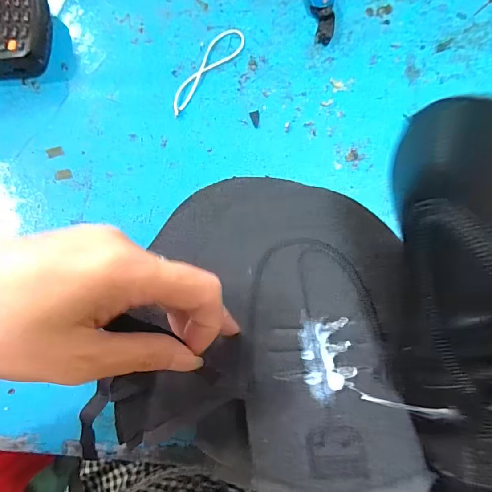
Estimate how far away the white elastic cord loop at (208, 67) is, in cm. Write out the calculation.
Opposite edges: (242, 32), (172, 103)
Real span ≈ 7.8 cm
Span in pixels = √((242 - 172)² + (103 - 32)²) = 100 px
Focal length ≈ 350 px
Depth = focal length · real span / span in pixels = 350 · 7.8 / 100 = 27.3 cm
